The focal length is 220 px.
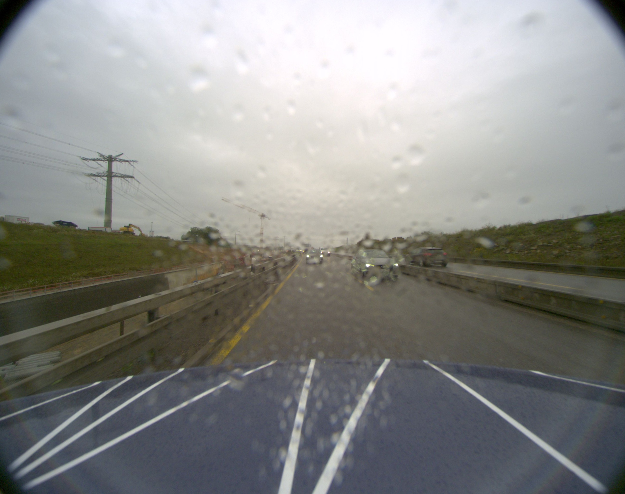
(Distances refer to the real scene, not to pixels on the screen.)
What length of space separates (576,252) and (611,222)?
14.7ft

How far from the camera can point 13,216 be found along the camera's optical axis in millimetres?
56003

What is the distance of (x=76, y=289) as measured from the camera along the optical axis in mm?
36559

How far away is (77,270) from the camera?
136 feet

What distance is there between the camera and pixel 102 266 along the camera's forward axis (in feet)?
153

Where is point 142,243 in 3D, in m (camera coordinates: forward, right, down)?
(67.19, -52.29, -1.73)

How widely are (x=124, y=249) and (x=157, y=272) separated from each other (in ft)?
40.8

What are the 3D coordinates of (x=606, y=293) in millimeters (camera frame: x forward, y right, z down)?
(7116, 9484, 1414)

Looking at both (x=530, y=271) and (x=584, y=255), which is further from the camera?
(x=584, y=255)

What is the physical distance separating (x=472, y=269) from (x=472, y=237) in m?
20.5

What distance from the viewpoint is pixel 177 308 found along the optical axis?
3429 millimetres

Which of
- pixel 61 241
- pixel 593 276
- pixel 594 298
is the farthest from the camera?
pixel 61 241

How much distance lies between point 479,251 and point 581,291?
17484mm

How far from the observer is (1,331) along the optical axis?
2728 centimetres

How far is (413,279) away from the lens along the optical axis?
11042mm

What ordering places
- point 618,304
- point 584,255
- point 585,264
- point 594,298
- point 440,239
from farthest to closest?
1. point 440,239
2. point 584,255
3. point 585,264
4. point 594,298
5. point 618,304

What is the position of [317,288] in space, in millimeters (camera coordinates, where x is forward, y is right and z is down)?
(9157, 152, 1629)

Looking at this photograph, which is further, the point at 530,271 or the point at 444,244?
the point at 444,244

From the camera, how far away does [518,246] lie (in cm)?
2236

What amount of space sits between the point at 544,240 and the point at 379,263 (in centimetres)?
2066

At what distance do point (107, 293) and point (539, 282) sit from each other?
58.7 m

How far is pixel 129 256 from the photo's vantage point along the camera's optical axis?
185 ft

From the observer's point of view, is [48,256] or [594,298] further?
[48,256]
